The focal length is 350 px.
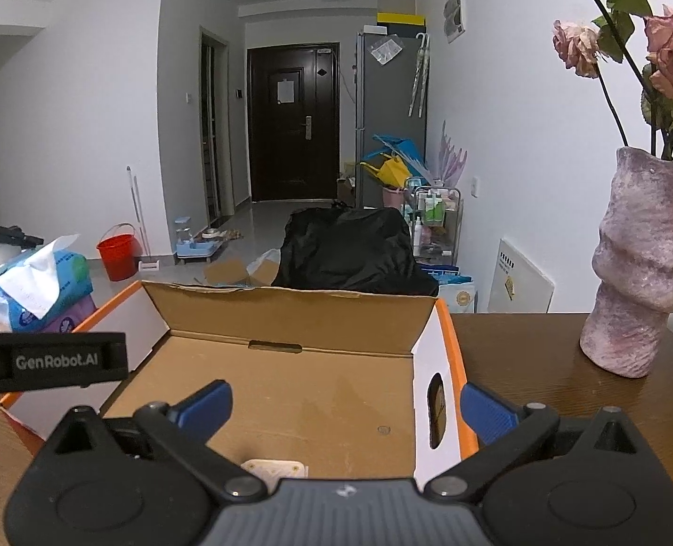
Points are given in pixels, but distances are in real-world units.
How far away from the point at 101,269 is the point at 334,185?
3.01 metres

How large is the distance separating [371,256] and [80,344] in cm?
127.7

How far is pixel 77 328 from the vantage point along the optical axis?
0.26 m

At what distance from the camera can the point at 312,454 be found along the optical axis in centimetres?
23.8

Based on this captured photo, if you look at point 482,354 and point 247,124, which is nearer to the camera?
point 482,354

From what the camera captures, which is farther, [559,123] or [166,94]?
[166,94]

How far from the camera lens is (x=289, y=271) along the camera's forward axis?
1251mm

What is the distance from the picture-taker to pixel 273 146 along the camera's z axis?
4325 millimetres

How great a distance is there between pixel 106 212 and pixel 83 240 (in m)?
0.39

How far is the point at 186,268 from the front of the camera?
8.274ft

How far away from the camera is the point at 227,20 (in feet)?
10.26

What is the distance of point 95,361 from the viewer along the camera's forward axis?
11.6 centimetres

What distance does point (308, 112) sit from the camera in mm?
4150

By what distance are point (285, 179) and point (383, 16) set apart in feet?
8.37

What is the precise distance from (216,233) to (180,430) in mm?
3096

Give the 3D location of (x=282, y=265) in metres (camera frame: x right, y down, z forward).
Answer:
(-0.196, -0.030, 1.262)

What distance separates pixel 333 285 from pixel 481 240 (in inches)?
27.98

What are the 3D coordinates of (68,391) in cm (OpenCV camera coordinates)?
(-23.7, 9.7, 22.8)

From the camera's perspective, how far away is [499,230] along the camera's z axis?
51.38 inches

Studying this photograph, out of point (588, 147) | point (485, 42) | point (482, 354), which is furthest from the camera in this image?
point (485, 42)

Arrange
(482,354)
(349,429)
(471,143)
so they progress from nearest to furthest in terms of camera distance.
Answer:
(349,429), (482,354), (471,143)

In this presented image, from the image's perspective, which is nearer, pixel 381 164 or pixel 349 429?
pixel 349 429

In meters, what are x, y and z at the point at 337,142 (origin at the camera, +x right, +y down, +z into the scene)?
(0.010, -1.688, 4.304)
